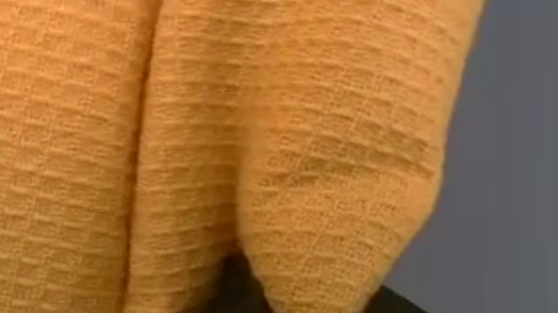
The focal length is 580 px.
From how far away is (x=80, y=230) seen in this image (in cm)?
9.2

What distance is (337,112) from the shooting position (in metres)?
0.085

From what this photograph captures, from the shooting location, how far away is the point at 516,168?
0.147 m

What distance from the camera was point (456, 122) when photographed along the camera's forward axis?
13.8 cm

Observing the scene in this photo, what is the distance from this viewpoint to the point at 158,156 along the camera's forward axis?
9.3 centimetres

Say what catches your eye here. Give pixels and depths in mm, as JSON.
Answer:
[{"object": "cloth", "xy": [342, 140], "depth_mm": 85}]

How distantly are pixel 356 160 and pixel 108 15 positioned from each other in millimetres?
46

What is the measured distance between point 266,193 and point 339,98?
0.058 ft

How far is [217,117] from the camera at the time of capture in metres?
0.092

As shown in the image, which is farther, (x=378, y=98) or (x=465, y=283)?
(x=465, y=283)

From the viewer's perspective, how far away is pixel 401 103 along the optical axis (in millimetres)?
86

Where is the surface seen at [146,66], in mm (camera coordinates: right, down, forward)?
(-23, -15, 97)

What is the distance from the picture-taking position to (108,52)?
0.308 feet

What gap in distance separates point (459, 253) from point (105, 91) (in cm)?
9.0

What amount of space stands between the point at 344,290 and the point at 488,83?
0.083 meters

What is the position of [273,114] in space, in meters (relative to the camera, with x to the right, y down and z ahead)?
(-0.001, -0.006, 0.088)

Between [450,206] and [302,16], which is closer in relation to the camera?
[302,16]
